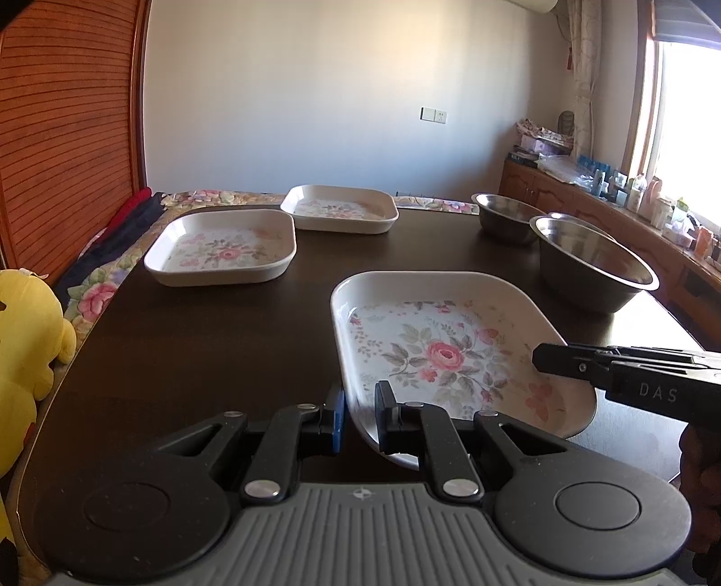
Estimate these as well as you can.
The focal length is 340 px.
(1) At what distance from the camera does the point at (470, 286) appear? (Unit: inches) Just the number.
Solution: 9.7
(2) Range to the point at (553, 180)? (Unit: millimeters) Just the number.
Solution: 1644
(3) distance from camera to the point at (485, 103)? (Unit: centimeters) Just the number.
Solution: 187.1
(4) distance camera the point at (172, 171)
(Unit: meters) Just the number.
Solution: 1.855
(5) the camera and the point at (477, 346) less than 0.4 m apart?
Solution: yes
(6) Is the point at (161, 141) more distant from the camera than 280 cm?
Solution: no
